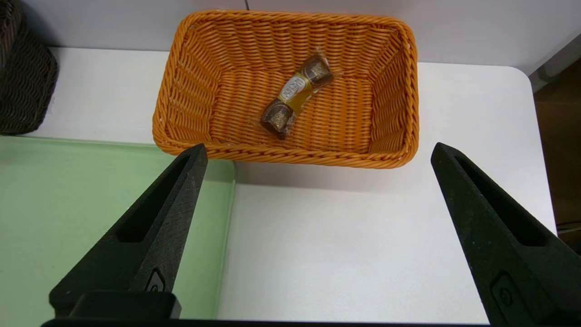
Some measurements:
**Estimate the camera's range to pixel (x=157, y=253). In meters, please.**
Around 0.074 meters

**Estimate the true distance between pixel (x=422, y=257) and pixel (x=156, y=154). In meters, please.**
Around 0.378 meters

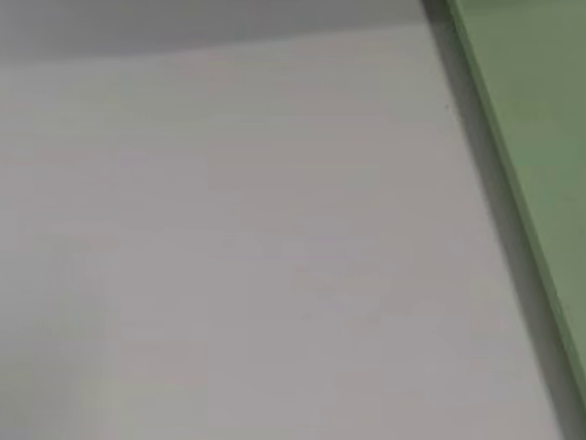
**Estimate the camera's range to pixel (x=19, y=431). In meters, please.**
Around 0.297 meters

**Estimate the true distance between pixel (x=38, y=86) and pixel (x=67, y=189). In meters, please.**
Around 0.051 meters

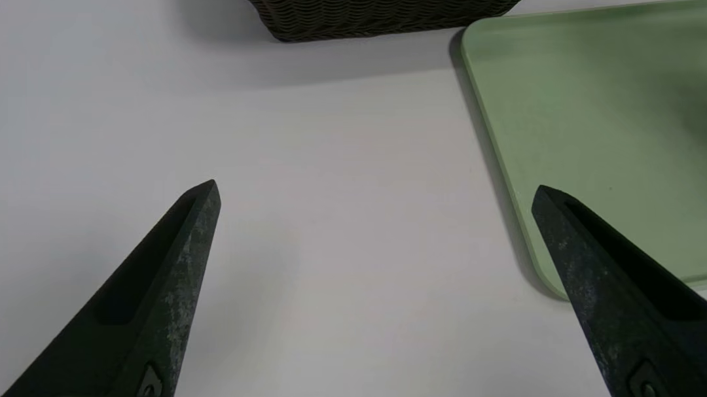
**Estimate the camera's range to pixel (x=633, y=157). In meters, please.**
Around 0.358 meters

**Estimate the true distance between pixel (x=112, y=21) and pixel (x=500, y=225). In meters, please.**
Around 0.398 meters

